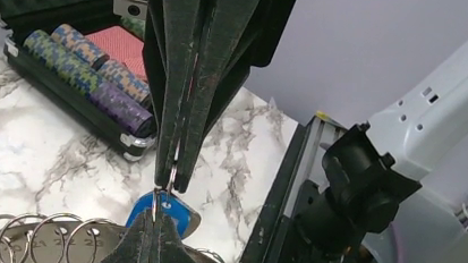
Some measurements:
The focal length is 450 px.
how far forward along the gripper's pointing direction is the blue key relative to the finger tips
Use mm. 14 millimetres
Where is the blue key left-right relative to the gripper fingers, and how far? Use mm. right: 11 millimetres
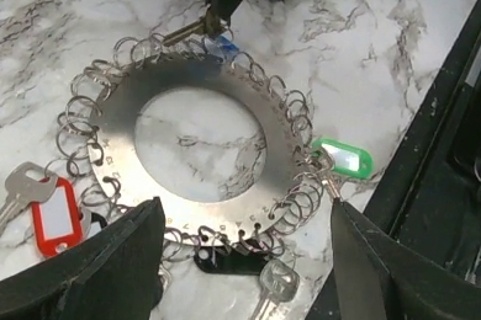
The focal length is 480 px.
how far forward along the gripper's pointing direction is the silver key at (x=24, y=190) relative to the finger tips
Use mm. 69 millimetres
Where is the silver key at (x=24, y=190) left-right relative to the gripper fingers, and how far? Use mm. left: 125 millimetres
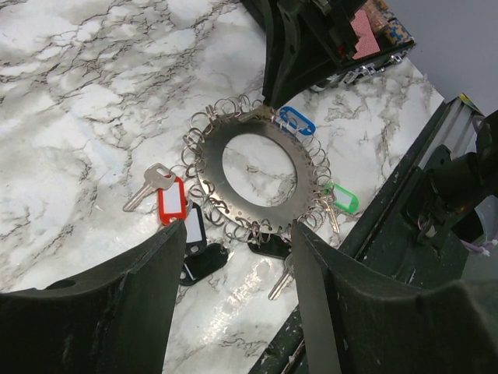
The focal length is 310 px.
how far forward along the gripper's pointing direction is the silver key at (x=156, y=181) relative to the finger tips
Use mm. 94 millimetres
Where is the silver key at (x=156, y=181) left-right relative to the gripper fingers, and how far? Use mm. left: 75 millimetres
